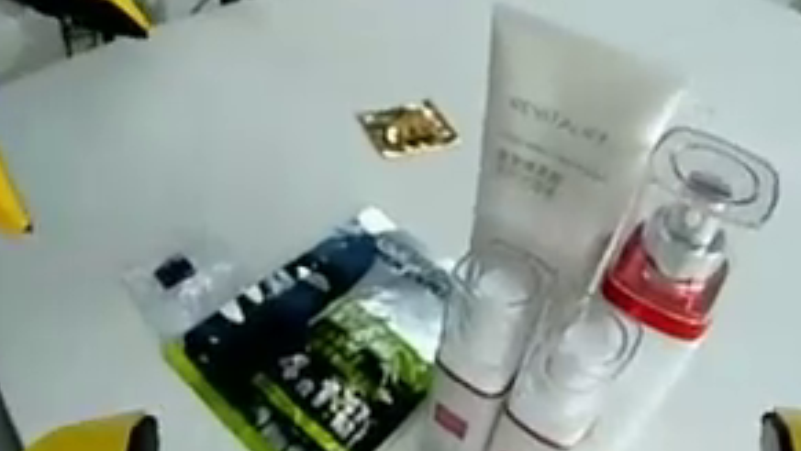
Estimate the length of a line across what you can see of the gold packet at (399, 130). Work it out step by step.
Real size ≈ 6.6 cm
Endpoints: (368, 136), (449, 121)
Apparent size = √((449 − 368)² + (136 − 121)²) = 82 px
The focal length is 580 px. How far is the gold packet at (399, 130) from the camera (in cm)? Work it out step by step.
Depth = focal length × real size / apparent size = 580 × 6.6 / 82 = 46.7 cm
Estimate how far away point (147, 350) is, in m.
0.260
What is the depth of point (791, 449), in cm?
8.3
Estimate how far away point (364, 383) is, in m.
0.264
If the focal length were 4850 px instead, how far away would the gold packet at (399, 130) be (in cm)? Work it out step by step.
Depth = focal length × real size / apparent size = 4850 × 6.6 / 82 = 390.4 cm
